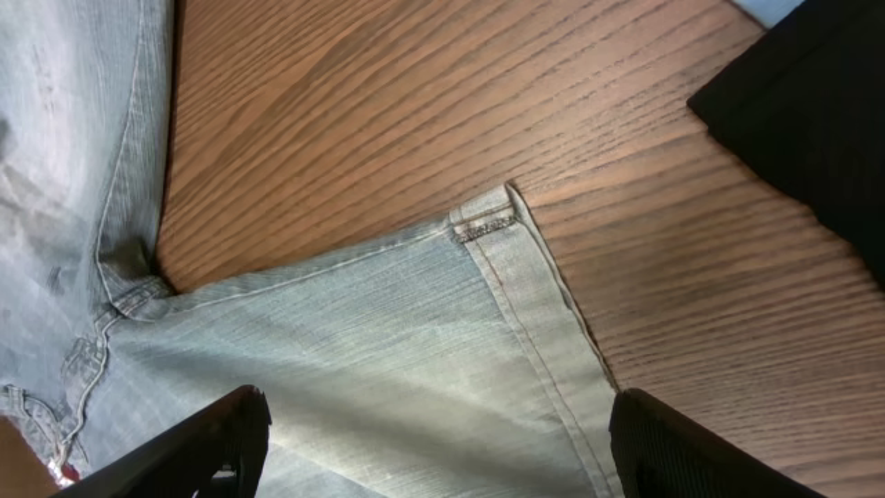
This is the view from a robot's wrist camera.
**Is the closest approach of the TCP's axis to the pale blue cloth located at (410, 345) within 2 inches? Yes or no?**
No.

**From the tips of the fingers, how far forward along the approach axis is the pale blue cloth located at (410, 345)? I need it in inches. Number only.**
6.0

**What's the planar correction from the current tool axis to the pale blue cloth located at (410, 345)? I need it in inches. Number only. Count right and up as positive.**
[-0.7, -3.8]

